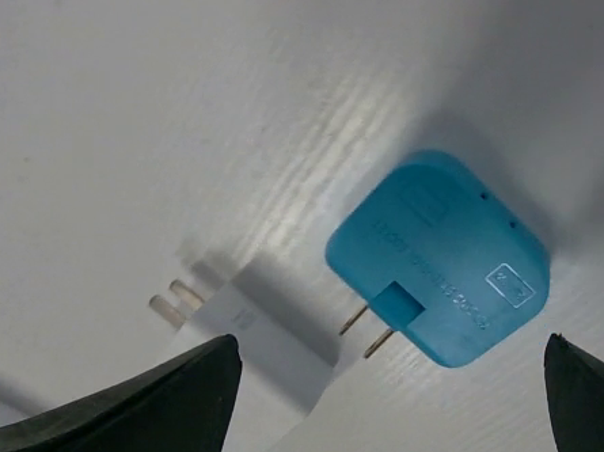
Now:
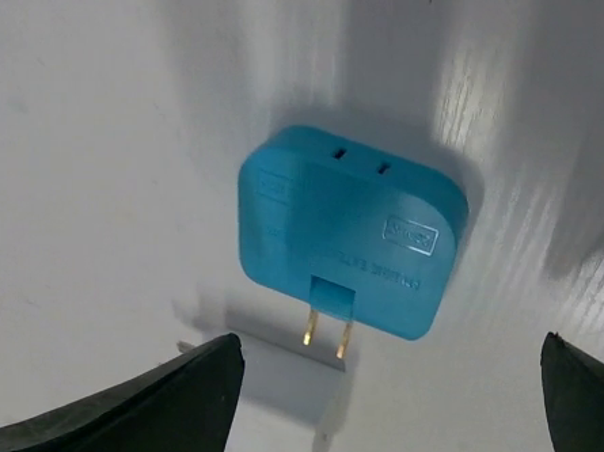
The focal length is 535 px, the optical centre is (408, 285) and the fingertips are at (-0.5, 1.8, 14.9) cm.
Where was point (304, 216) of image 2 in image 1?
[429, 233]
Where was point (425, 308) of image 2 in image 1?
[477, 346]
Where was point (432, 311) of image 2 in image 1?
[481, 350]
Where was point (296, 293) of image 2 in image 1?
[363, 289]
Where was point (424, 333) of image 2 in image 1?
[460, 365]
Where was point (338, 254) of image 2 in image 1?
[434, 275]
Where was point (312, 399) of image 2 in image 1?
[308, 385]
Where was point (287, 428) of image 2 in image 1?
[277, 405]
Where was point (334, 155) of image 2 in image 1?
[481, 195]
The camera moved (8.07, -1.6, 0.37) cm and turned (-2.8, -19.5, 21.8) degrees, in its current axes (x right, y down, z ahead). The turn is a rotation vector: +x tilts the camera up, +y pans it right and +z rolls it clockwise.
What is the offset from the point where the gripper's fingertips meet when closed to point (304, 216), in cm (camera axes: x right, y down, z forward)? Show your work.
Match in image 1: (429, 233)
Lens distortion: small
Without the rotation = (429, 233) rotated by (2.8, 19.5, -21.8) degrees = (589, 162)
Parallax in x = 589 - 304 = 285 px
Pixels from centre = 589 - 408 = 181 px
Depth = (focal length × move right - pixels from centre × move ahead) / parallax = (535 × 8.07 - 181 × 0.37) / 285 = (4317.45 - 66.97) / 285 = 4250.48 / 285 = 14.9 cm
Right of the camera = (x - centre x) × depth / focal length = (304 - 408) × 14.9 / 535 = -2.9 cm
Down from the camera = (y - centre y) × depth / focal length = (216 - 285) × 14.9 / 535 = -1.9 cm
From the fingertips = (right, down, depth) - fingertips = (-2.9, -1.9, 14.9) - (-0.5, 1.8, 14.9) = (-2.4, -3.7, 0.0) cm
Between the fingers? no
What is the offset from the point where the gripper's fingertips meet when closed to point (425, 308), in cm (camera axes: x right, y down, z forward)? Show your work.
Match in image 1: (477, 346)
Lens distortion: small
Without the rotation = (477, 346) rotated by (2.8, 19.5, -21.8) degrees = (689, 255)
Parallax in x = 689 - 425 = 264 px
Pixels from centre = 689 - 408 = 281 px
Depth = (focal length × move right - pixels from centre × move ahead) / parallax = (535 × 8.07 - 281 × 0.37) / 264 = (4317.45 - 103.97) / 264 = 4213.48 / 264 = 16.0 cm
Right of the camera = (x - centre x) × depth / focal length = (425 - 408) × 16.0 / 535 = 0.5 cm
Down from the camera = (y - centre y) × depth / focal length = (308 - 285) × 16.0 / 535 = 0.7 cm
From the fingertips = (right, down, depth) - fingertips = (0.5, 0.7, 16.0) - (-0.5, 1.8, 14.9) = (1.0, -1.1, 1.1) cm
Between the fingers? no
